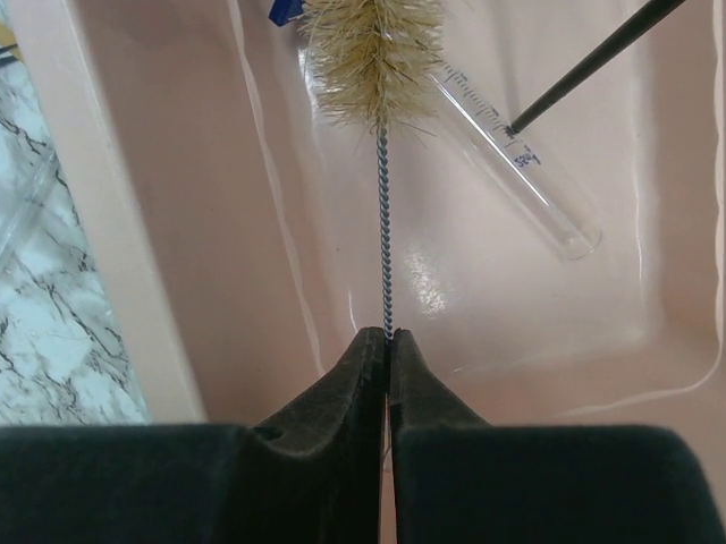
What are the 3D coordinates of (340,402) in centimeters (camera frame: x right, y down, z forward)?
(-0.4, 2.3, 8.7)

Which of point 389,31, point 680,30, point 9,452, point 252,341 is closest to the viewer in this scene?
point 9,452

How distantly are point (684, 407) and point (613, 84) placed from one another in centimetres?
15.1

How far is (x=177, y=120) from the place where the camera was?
0.388ft

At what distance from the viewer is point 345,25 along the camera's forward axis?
3.46 inches

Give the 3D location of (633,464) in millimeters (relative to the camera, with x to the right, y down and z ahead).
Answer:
(18, 12, 30)

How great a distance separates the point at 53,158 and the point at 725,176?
286 mm

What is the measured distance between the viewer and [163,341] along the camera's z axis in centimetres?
9.7

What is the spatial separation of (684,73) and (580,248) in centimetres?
8.8

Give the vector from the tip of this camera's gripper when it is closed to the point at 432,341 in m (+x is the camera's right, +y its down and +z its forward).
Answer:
(0.027, 0.016, 0.098)

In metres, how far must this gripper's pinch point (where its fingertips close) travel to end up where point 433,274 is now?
0.10

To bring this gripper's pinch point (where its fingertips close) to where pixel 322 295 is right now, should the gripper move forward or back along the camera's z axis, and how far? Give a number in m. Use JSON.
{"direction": "forward", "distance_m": 0.094}

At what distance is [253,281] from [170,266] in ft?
0.17

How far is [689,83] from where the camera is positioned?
19.1cm

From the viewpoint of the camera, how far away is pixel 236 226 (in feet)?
0.48

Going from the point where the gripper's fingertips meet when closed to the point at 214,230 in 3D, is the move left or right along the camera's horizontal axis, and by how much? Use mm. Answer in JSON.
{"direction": "left", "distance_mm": 46}

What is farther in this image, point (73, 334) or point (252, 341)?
point (73, 334)

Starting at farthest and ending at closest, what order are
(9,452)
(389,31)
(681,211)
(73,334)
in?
(73,334)
(681,211)
(389,31)
(9,452)

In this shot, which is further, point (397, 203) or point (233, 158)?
point (397, 203)

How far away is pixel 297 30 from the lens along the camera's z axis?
0.21m

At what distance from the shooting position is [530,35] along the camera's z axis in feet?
0.71

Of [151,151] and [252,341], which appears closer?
[151,151]

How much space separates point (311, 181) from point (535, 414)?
15.2cm

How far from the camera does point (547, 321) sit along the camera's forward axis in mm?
246

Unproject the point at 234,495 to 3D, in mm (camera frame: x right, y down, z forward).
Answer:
(-8, 14, 32)

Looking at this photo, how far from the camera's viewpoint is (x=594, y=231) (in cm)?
23.5

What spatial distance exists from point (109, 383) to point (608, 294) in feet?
0.84
